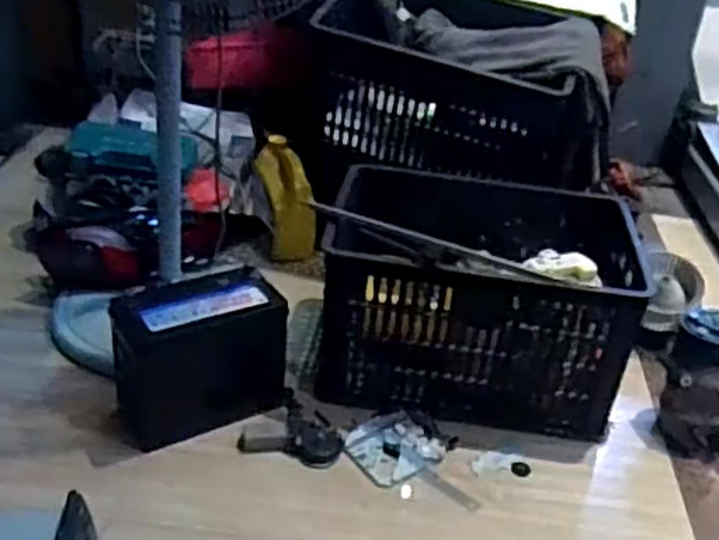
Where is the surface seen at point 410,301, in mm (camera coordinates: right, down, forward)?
(80, 49, 1273)

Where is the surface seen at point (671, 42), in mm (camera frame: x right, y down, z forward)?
(848, -615, 2198)

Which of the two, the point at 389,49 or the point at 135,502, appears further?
the point at 389,49

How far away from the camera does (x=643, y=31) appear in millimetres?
2198

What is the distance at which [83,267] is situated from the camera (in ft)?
5.167

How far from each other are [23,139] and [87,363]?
120.4 cm

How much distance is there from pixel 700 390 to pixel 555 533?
0.345 meters

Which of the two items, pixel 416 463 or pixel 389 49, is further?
pixel 389 49

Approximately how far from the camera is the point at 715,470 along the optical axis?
1299mm

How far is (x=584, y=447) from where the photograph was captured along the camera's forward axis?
1327mm

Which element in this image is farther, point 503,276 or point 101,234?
point 101,234

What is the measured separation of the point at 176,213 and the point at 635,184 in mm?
1391

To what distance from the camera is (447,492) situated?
47.25 inches

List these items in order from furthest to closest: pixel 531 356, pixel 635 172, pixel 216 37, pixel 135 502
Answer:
pixel 635 172
pixel 216 37
pixel 531 356
pixel 135 502

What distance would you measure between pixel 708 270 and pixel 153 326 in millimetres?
1320

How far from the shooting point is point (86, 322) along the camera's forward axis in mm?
1479

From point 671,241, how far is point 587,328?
92.5 centimetres

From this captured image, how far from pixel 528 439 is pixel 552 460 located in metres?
0.056

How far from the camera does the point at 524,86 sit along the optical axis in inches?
58.88

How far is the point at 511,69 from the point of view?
60.43 inches

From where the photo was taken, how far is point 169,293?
1.616m

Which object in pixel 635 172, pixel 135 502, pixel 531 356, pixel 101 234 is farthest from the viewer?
pixel 635 172

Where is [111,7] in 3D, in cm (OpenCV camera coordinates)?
(-61.9, -65.5, 205.7)
